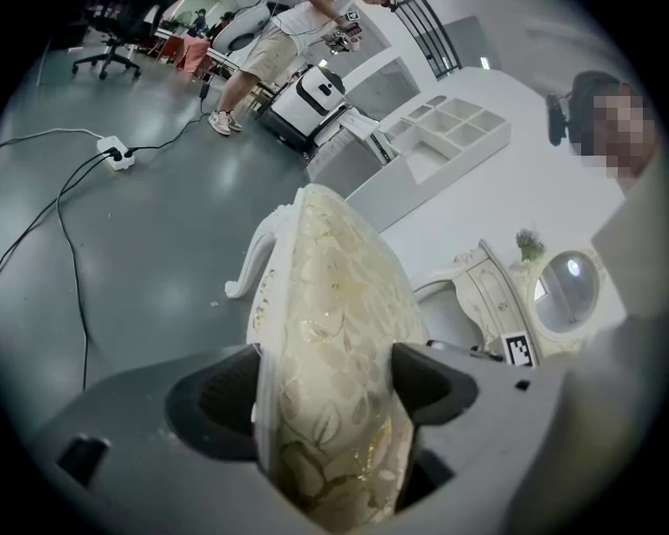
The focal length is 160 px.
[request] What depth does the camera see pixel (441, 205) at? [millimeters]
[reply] About 1157mm
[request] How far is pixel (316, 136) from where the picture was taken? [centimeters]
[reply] About 193.4cm
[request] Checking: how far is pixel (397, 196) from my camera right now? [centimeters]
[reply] About 116.9cm
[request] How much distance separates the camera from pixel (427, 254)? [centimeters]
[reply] About 115.7cm
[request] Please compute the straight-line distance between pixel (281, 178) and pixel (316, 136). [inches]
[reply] About 59.5in
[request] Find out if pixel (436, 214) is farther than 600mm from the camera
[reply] Yes
